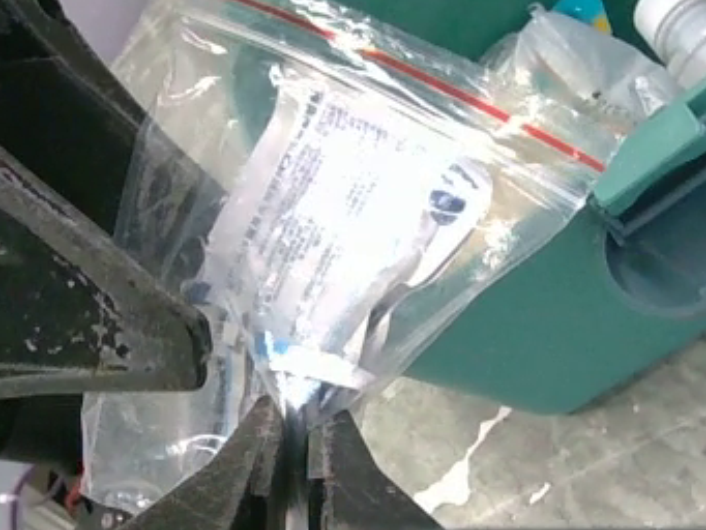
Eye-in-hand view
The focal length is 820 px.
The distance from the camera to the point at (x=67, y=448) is 498 mm.
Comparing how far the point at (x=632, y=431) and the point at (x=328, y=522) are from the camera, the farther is the point at (x=632, y=431).
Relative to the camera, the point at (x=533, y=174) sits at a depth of 142 mm.
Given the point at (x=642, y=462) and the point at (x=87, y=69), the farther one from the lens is the point at (x=642, y=462).
